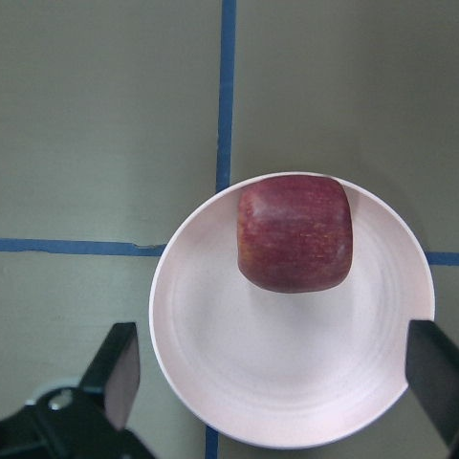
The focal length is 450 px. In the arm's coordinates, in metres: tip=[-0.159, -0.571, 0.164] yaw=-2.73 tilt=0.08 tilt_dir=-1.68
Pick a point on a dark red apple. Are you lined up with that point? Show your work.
Dark red apple: at (295, 231)
Where the gripper would land: (256, 272)
Offset right in the picture ≈ 0.022 m
Offset up in the picture ≈ 0.024 m
Picture right, in the arm's axes = (cos(yaw), sin(yaw)) = (cos(-2.73), sin(-2.73)) = (-0.916, -0.400)
Picture up, in the arm's axes = (-sin(yaw), cos(yaw)) = (0.400, -0.916)
Move = offset right × picture right + offset up × picture up = 0.022 × (-0.916, -0.400) + 0.024 × (0.400, -0.916) = (-0.011, -0.031) m
New position = tip + move = (-0.159, -0.571) + (-0.011, -0.031) = (-0.170, -0.602) m
Length of the move = √((-0.011)² + (-0.031)²) = 0.033 m
Lined up (within 0.02 m)? 0.033 ≥ 0.02, so no
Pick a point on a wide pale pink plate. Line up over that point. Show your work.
Wide pale pink plate: at (290, 362)
Where the gripper would land: (256, 272)
Offset right in the picture ≈ 0.028 m
Offset up in the picture ≈ -0.086 m
Picture right, in the arm's axes = (cos(yaw), sin(yaw)) = (cos(-2.73), sin(-2.73)) = (-0.916, -0.400)
Picture up, in the arm's axes = (-sin(yaw), cos(yaw)) = (0.400, -0.916)
Move = offset right × picture right + offset up × picture up = 0.028 × (-0.916, -0.400) + (-0.086) × (0.400, -0.916) = (-0.060, 0.068) m
New position = tip + move = (-0.159, -0.571) + (-0.060, 0.068) = (-0.219, -0.503) m
Length of the move = √((-0.060)² + 0.068²) = 0.091 m
Lined up to begin with (within 0.02 m)? 0.091 ≥ 0.02, so no
